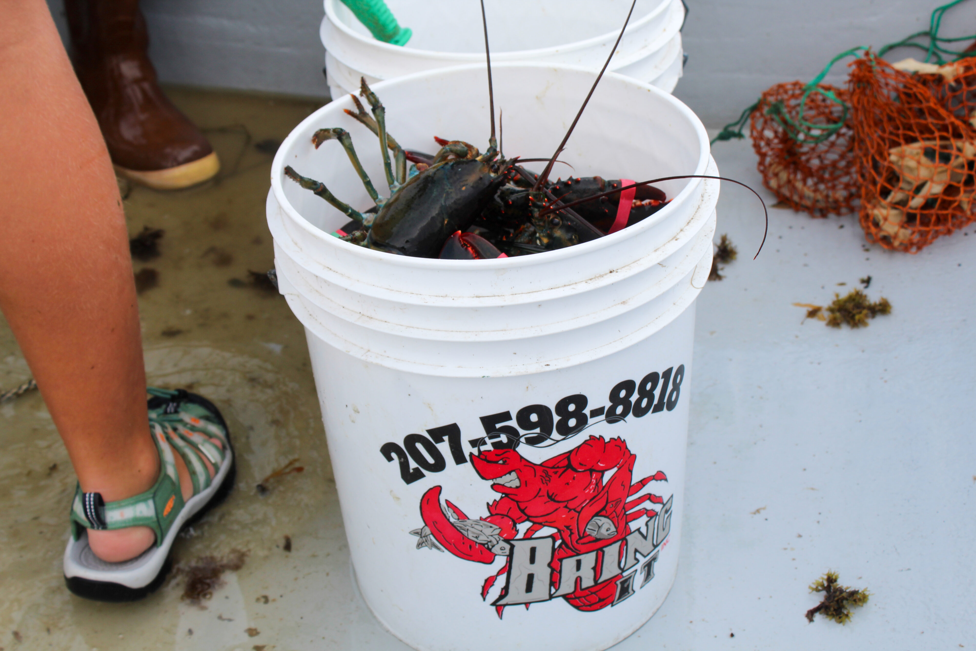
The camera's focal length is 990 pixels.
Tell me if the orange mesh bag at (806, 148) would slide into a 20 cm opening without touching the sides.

Yes.

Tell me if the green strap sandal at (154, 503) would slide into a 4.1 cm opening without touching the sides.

No.

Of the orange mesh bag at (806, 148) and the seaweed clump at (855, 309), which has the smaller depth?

seaweed clump

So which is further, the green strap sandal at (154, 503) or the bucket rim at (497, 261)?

green strap sandal

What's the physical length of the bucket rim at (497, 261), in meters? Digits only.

0.275

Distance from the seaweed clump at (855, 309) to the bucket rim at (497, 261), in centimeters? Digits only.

59.0

